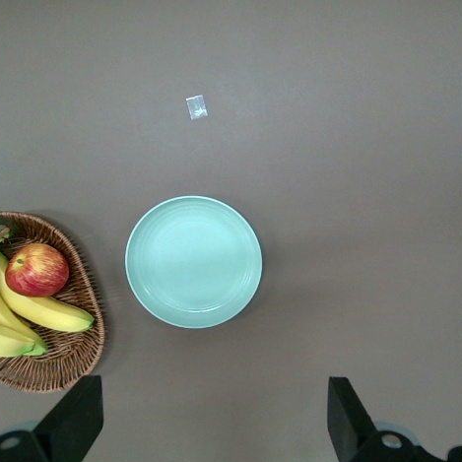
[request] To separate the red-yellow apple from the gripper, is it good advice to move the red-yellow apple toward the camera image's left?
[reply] yes
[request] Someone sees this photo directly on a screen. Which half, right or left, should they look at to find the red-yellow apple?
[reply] left
